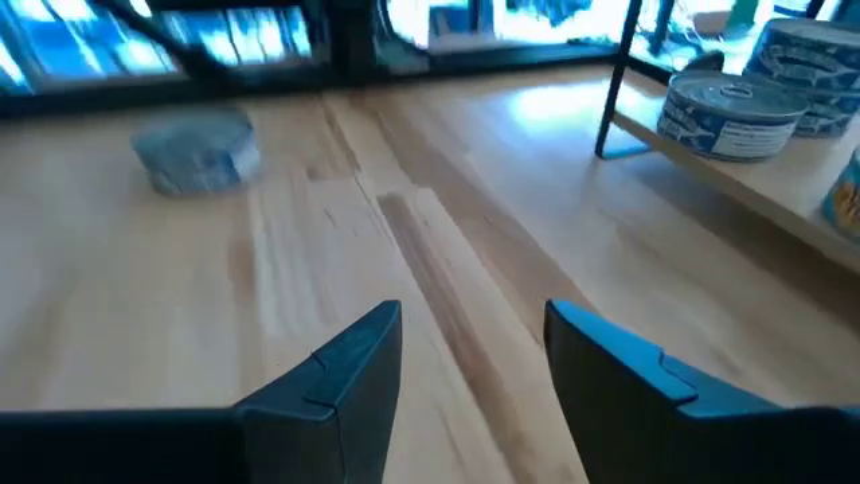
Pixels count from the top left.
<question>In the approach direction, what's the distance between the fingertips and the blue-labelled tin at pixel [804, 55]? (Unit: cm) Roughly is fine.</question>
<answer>23</answer>
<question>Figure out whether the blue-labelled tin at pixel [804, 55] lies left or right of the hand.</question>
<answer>right</answer>
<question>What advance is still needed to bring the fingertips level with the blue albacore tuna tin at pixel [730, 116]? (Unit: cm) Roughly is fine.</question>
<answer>19</answer>
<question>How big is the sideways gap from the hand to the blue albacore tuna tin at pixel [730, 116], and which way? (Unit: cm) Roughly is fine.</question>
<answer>right 18</answer>
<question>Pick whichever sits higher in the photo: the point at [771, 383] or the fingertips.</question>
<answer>the fingertips</answer>
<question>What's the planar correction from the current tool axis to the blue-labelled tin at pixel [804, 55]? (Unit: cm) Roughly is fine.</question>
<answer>right 24 / up 7</answer>
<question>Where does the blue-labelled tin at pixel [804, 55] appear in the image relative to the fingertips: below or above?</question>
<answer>above</answer>
